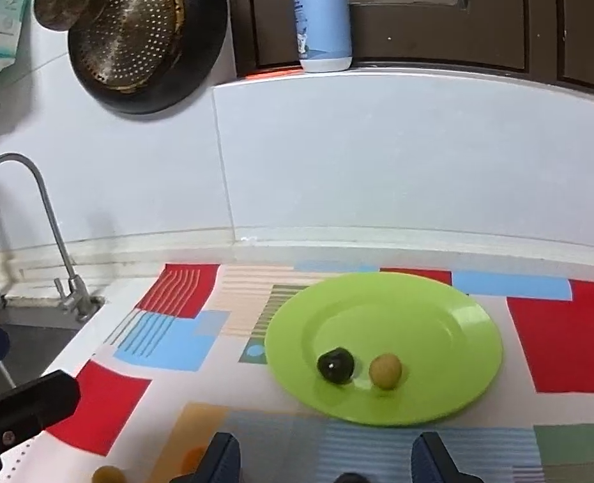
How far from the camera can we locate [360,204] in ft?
1.499

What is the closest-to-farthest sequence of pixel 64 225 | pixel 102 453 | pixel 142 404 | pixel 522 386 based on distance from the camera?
pixel 102 453
pixel 522 386
pixel 142 404
pixel 64 225

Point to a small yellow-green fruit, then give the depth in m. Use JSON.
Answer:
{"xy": [386, 372], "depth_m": 0.292}

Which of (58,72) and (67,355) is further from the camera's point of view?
(58,72)

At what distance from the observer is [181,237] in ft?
1.740

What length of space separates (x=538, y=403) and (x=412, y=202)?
25.9 centimetres

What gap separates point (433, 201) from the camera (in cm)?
43.4

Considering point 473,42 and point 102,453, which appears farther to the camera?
point 473,42

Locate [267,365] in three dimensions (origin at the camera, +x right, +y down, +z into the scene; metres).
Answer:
(-0.028, 0.112, 0.347)

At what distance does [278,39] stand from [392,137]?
196 millimetres

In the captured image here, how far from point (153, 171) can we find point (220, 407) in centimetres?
32.9

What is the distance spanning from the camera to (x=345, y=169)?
44.3 centimetres

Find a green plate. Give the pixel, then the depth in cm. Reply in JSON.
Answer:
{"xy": [448, 305], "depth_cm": 38.0}

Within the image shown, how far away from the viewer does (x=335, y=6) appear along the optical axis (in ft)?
1.233

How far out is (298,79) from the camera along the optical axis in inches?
16.16

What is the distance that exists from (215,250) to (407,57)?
0.345 metres

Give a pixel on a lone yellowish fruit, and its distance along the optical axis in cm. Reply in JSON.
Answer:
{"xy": [110, 482], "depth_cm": 21.9}

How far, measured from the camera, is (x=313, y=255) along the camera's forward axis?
481mm

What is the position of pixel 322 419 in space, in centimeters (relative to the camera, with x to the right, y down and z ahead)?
(1.9, 13.6, 28.1)

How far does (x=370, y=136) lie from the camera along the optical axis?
1.380ft

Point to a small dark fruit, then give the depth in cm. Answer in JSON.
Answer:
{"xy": [335, 367], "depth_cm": 30.1}
